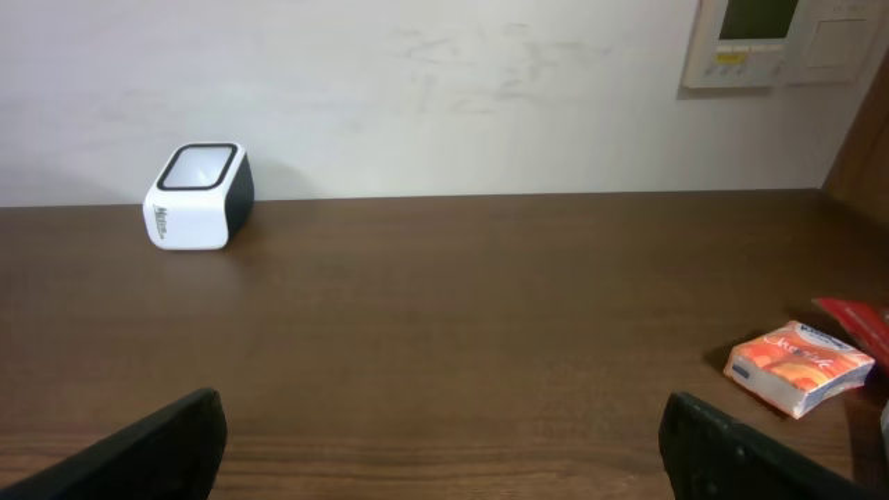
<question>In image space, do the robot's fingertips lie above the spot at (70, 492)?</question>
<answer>Yes.</answer>
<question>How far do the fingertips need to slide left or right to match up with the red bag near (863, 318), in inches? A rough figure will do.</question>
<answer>Right by 13 inches.</answer>
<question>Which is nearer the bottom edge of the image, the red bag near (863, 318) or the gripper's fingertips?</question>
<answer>The gripper's fingertips.</answer>
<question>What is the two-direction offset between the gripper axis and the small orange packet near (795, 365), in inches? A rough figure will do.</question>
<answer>Right by 10 inches and down by 5 inches.</answer>
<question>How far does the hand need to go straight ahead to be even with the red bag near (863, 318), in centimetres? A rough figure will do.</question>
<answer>About 22 centimetres.</answer>
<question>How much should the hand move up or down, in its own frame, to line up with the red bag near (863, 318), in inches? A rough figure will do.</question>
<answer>Down by 5 inches.</answer>
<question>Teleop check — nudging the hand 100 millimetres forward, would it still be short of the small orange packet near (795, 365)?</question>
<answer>Yes.</answer>
